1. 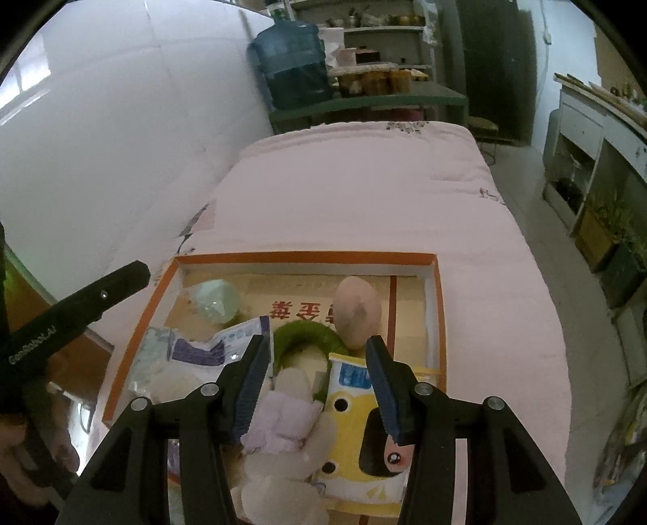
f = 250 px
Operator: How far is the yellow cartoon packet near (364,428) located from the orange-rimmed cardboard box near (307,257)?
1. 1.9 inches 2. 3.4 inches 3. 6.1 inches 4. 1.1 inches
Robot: 3
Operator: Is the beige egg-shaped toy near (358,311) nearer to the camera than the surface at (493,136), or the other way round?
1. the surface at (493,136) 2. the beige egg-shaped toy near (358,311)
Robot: 2
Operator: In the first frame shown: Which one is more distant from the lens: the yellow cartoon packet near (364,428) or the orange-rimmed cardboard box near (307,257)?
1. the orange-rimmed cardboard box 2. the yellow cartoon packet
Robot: 1
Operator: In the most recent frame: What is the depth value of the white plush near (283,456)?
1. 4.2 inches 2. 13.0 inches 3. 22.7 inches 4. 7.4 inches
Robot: 1
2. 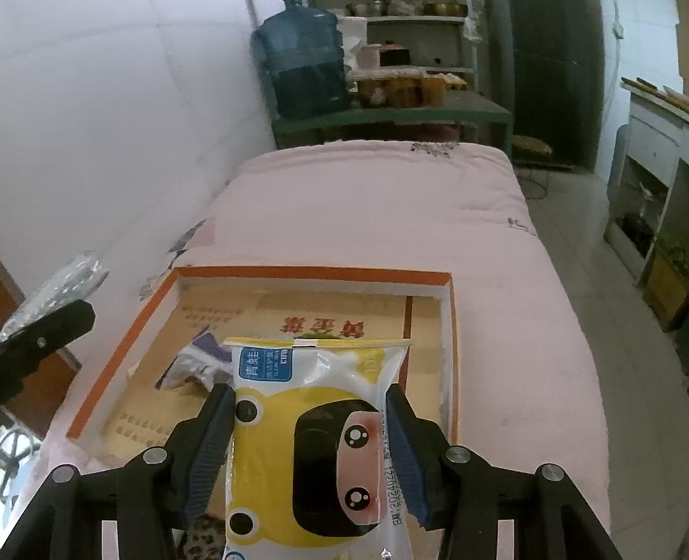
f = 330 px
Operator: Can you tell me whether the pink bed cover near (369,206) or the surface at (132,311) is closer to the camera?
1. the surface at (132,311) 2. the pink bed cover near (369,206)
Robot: 1
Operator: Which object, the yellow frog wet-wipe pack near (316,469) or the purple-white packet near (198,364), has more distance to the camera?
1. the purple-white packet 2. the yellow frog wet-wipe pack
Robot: 1
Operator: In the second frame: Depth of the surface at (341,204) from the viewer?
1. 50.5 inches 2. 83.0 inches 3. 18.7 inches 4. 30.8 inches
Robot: 3
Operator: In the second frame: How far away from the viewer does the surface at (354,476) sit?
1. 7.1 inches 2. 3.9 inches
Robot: 2
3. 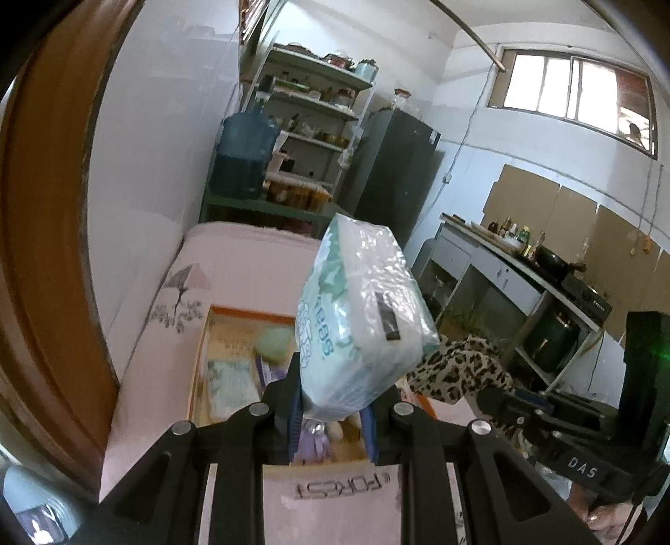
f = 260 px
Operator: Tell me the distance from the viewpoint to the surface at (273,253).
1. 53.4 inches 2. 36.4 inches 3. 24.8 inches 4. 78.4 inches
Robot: 3
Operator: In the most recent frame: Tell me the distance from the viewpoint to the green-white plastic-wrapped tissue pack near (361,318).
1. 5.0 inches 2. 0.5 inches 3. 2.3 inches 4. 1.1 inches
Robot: 3
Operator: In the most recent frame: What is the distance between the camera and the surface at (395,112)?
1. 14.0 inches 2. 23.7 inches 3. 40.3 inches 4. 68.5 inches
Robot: 4
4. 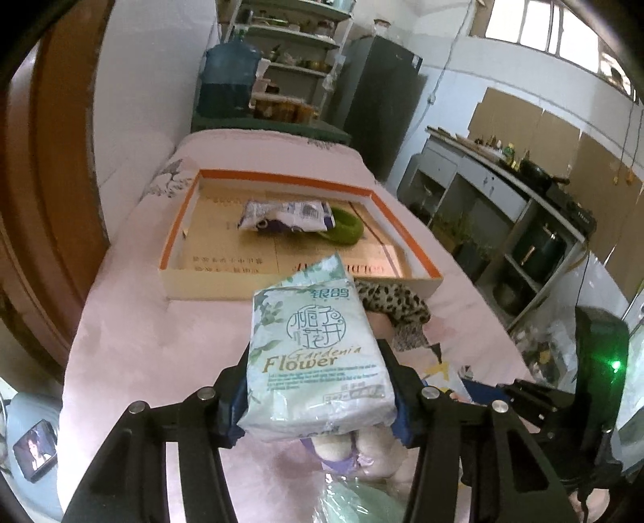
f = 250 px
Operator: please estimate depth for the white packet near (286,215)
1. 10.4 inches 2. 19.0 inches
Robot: 1
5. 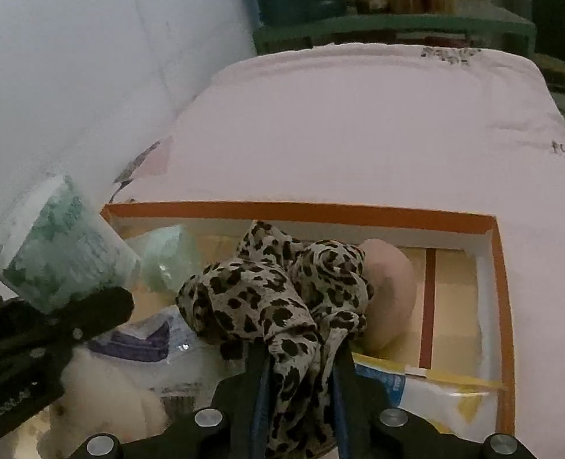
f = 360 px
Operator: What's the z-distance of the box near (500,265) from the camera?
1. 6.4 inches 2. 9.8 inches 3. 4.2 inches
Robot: 1
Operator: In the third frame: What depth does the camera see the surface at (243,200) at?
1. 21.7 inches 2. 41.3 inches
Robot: 2
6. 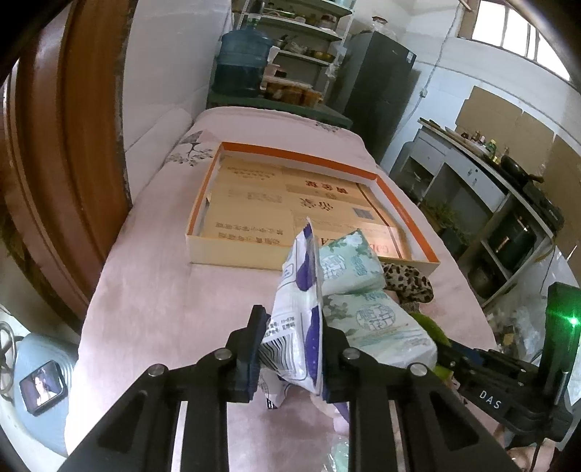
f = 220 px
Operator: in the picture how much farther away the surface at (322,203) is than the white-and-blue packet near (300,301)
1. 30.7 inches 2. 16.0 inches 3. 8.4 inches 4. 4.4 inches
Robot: 3
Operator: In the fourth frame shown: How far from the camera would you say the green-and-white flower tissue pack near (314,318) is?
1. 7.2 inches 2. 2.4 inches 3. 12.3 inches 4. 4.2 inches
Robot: 4
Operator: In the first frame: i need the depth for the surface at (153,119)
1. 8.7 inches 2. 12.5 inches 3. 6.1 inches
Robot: 2
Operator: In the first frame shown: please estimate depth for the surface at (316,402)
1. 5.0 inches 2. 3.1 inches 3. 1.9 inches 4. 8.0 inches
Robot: 1
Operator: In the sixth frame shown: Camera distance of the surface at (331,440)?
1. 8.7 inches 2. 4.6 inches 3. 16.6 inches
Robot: 2
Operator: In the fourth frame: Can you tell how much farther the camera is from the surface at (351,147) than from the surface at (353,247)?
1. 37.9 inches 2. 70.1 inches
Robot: 2
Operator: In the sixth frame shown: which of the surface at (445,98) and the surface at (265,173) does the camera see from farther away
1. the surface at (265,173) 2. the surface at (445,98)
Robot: 2
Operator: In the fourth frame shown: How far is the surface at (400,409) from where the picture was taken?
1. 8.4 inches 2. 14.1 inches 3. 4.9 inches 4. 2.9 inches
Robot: 4
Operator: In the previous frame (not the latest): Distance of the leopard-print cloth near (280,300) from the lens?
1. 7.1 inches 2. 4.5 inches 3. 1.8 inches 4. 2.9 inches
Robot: 2
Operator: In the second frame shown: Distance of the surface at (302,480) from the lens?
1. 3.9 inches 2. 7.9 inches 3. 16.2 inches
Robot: 1
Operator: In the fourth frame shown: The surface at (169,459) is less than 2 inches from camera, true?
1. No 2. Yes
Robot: 1
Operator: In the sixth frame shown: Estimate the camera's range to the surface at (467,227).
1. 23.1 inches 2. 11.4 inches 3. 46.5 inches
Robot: 3
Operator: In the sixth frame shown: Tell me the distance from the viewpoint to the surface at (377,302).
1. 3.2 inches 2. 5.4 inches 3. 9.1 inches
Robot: 2
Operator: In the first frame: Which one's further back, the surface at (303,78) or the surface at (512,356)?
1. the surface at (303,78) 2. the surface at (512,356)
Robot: 1
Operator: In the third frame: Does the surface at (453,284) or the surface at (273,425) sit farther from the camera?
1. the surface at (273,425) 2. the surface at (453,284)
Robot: 2
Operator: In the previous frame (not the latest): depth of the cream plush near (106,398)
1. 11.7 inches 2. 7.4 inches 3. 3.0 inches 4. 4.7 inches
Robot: 4
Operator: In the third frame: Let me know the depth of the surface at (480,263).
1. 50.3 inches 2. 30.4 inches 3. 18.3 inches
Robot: 1
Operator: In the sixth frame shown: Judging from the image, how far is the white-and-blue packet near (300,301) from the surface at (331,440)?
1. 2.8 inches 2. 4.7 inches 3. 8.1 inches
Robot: 2
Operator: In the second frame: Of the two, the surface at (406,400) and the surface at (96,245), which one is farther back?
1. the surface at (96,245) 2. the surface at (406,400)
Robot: 1
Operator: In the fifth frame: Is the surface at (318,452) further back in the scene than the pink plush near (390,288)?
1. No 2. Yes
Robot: 1
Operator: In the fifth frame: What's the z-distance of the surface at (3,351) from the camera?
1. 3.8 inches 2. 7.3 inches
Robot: 1
